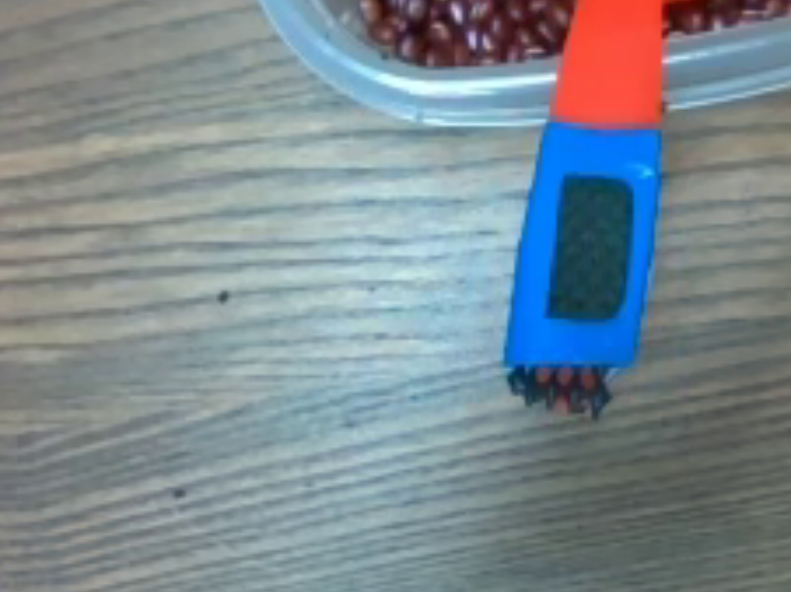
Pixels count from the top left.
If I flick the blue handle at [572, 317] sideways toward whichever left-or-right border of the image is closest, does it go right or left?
Right.
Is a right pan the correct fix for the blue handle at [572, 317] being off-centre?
Yes.
